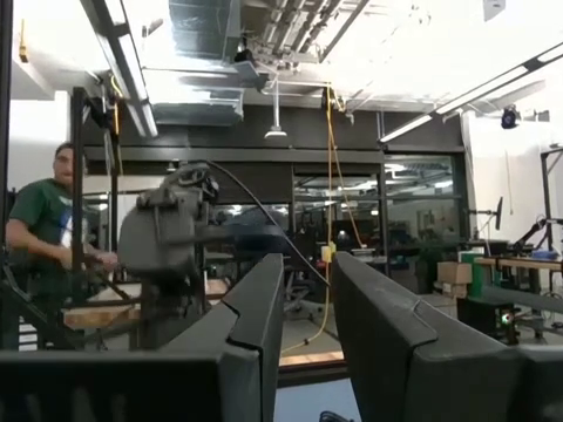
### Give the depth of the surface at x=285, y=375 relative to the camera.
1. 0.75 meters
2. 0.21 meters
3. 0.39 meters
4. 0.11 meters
1

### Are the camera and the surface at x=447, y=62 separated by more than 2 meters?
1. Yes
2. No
1

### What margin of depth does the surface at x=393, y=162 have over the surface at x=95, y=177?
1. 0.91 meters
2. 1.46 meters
2

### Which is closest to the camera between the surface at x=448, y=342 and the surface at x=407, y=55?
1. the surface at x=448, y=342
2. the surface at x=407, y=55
1

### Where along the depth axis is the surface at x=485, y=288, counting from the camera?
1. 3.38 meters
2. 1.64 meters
1

